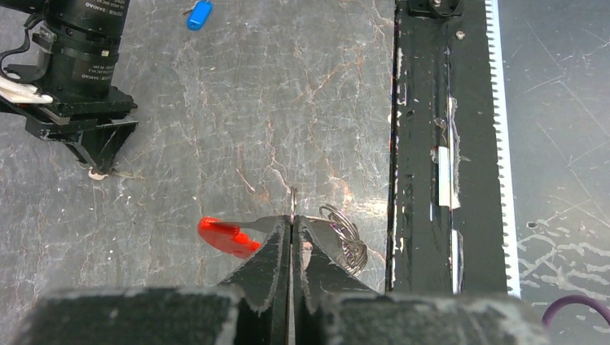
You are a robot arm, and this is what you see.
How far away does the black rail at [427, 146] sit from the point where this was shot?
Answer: 40.5 centimetres
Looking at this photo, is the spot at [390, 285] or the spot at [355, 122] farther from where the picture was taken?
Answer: the spot at [355, 122]
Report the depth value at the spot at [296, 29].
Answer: 46.0 centimetres
